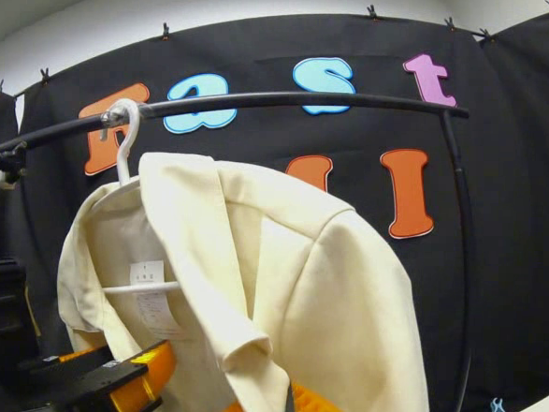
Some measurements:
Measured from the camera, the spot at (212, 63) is 36.1 in away.
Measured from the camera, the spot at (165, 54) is 36.4 in away.
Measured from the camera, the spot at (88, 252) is 9.9 in away.
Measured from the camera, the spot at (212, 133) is 34.9 in away.
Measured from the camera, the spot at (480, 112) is 35.7 in away.
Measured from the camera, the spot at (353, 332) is 5.9 in away.
